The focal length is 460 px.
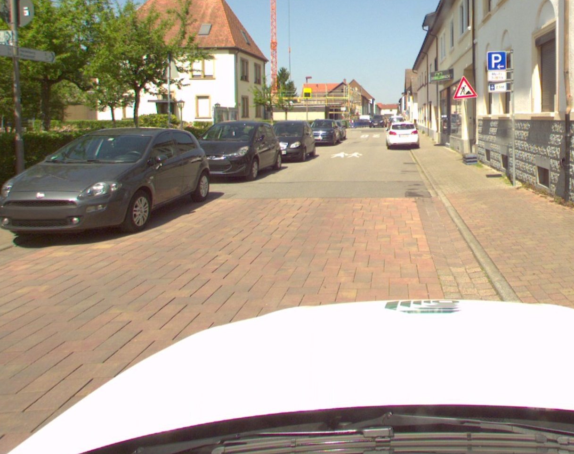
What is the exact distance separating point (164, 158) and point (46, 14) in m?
5.30

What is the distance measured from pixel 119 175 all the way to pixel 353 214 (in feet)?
11.5

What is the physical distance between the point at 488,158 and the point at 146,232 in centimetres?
1025

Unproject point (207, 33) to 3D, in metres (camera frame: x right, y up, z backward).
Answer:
(-6.91, 16.76, -41.45)

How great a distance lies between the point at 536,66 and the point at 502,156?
3557mm

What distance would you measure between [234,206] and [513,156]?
5949mm

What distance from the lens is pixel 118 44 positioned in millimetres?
12535

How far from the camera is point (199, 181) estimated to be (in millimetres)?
9749

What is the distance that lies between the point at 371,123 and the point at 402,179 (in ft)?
150

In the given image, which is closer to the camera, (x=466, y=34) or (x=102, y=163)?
(x=102, y=163)

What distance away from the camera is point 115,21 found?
41.5ft

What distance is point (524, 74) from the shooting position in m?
8.85

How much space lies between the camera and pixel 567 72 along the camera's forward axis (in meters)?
6.36

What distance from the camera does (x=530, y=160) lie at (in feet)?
28.8

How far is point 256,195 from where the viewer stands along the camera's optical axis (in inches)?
414

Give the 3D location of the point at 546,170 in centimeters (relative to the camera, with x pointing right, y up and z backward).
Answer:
(512, 95, -816)

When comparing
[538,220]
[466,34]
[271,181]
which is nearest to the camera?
[538,220]

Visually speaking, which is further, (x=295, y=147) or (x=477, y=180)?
(x=295, y=147)

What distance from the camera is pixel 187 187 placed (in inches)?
370

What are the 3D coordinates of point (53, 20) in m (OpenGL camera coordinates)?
(-4.73, 4.31, -10.61)

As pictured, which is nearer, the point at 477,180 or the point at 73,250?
the point at 73,250

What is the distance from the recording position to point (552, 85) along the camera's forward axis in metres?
7.57

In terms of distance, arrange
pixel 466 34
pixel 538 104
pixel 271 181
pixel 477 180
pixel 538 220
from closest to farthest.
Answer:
pixel 538 220, pixel 538 104, pixel 477 180, pixel 271 181, pixel 466 34
